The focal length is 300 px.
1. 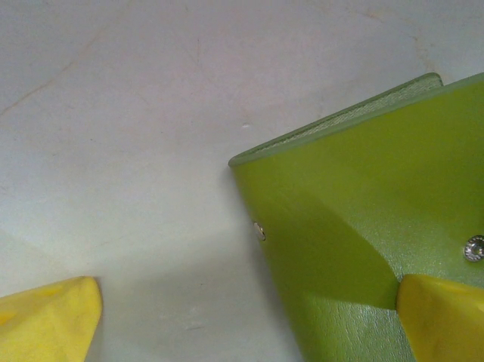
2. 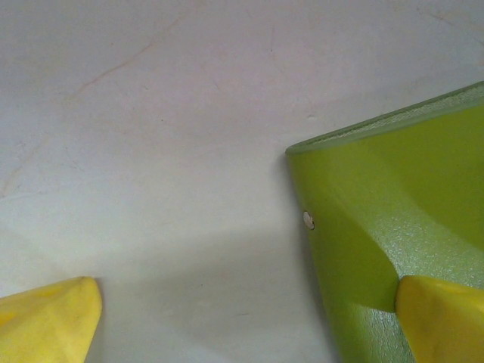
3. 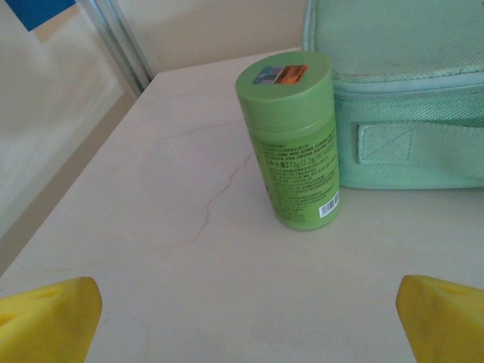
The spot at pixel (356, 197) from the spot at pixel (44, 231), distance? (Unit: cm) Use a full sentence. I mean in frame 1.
The spot at pixel (44, 231) lies at a distance from the spot at pixel (356, 197) of about 9.3 cm.
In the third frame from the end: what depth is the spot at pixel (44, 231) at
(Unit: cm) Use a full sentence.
The spot at pixel (44, 231) is at a depth of 9.0 cm.
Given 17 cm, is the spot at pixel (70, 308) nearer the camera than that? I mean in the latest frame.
Yes
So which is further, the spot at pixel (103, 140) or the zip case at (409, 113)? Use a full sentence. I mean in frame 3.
Given the spot at pixel (103, 140) and the zip case at (409, 113), the farther one from the lens is the spot at pixel (103, 140).
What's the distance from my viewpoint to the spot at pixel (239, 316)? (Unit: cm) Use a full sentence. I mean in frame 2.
The depth of the spot at pixel (239, 316) is 10.3 cm.
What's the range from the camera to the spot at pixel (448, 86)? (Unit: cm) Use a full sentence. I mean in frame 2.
Judging by eye, the spot at pixel (448, 86) is 9.8 cm from the camera.
